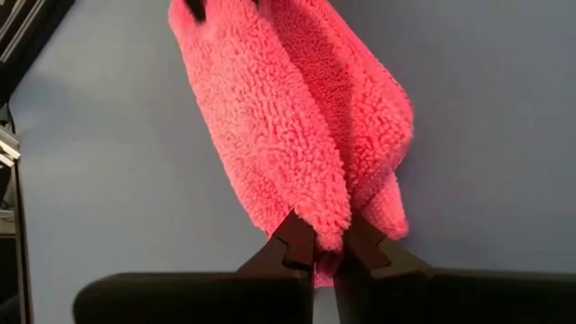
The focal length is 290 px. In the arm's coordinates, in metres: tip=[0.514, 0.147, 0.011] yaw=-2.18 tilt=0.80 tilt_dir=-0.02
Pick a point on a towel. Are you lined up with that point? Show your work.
Towel: at (288, 126)
Going straight down, the gripper lands at: (317, 212)
Gap right in the image: about 0.000 m
Gap up in the image: about 0.027 m
Image right, in the arm's axes = (cos(yaw), sin(yaw)) = (cos(-2.18), sin(-2.18)) = (-0.572, -0.820)
Image up, in the arm's axes = (-sin(yaw), cos(yaw)) = (0.820, -0.572)
Move = gap right * image right + gap up * image up = 0.000 * (-0.572, -0.820) + 0.027 * (0.820, -0.572) = (0.022, -0.015) m
Goal = tip + move = (0.514, 0.147) + (0.022, -0.015) = (0.536, 0.132) m
Distance to move = sqrt(0.022^2 + (-0.015)^2) = 0.027 m
Lined up (within 0.02 m)? 0.027 >= 0.02, so no
